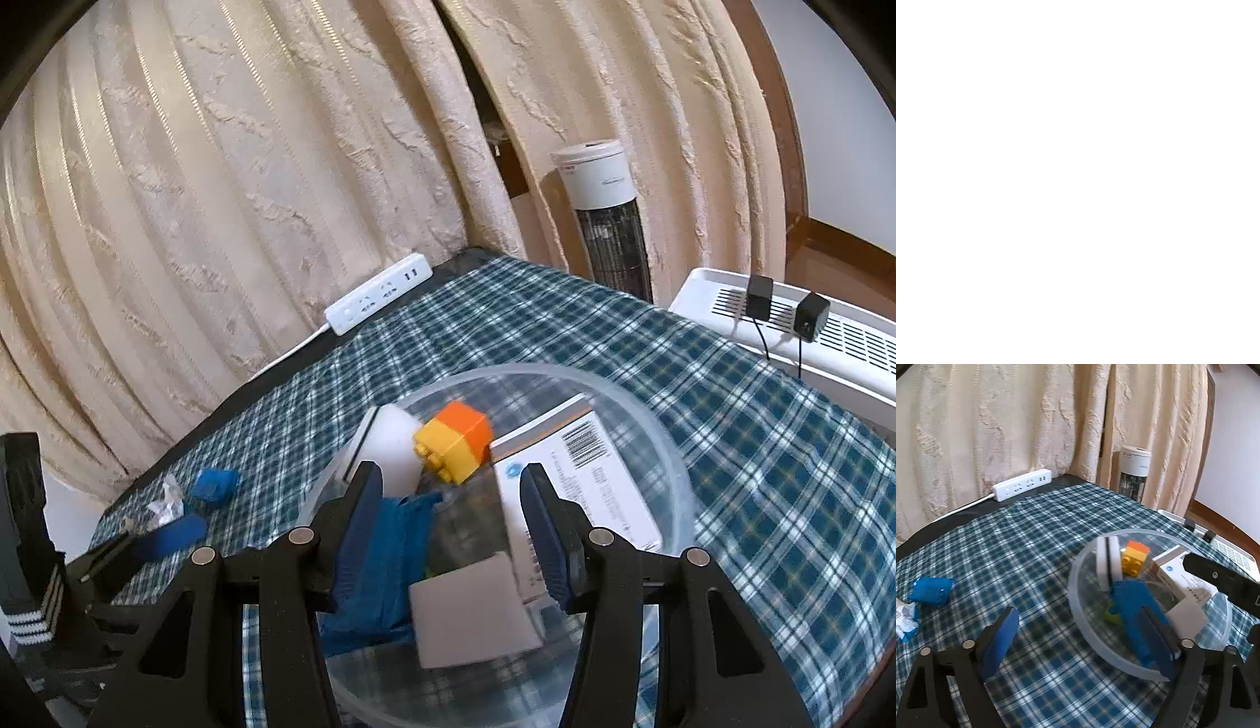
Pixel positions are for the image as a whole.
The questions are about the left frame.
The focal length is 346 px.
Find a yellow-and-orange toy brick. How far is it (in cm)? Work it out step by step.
Location: (457, 445)
Opposite edges: (433, 416), (478, 467)
Size in pixels = sqrt((478 - 433)^2 + (467 - 416)^2) = 68 px
Physical size ≈ 4.3 cm
Depth = focal length * physical size / size in pixels = 346 * 4.3 / 68 = 21.9 cm
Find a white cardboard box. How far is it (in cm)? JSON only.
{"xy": [594, 482], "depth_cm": 14.2}
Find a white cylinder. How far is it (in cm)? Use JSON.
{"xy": [395, 454], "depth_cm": 20.8}
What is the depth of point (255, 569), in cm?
6.5
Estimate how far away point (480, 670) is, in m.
0.119
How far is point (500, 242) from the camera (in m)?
0.513
